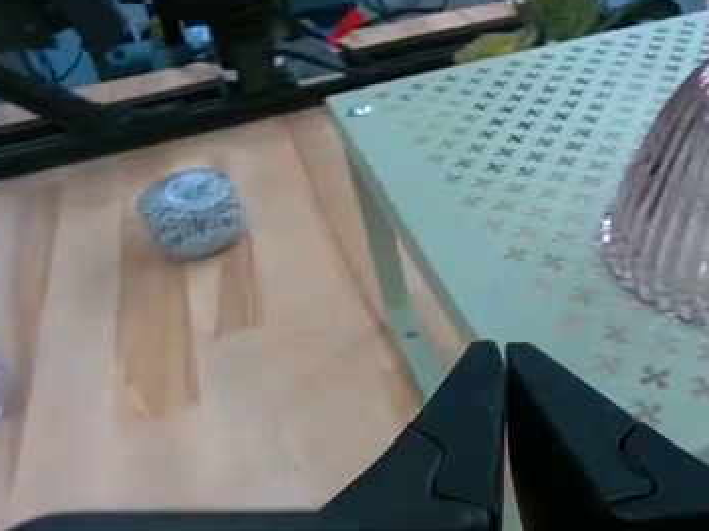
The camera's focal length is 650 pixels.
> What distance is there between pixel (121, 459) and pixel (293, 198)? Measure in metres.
0.232 m
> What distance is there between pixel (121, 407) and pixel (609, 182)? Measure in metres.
0.273 m
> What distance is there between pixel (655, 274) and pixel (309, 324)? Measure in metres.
0.252 m
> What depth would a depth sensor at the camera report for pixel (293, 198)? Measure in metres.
0.501 m
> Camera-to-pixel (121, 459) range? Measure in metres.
0.331 m
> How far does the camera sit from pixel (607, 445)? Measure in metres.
0.066 m
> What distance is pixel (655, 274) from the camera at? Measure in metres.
0.156 m
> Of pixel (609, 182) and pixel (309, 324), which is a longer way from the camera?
pixel (309, 324)
